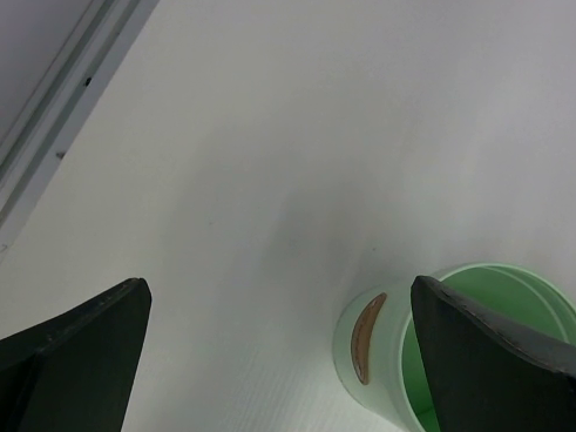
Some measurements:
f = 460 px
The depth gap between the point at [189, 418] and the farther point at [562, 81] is 0.101 m.
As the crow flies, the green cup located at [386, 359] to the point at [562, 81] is 0.356 m.
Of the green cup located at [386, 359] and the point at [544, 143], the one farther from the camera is the point at [544, 143].
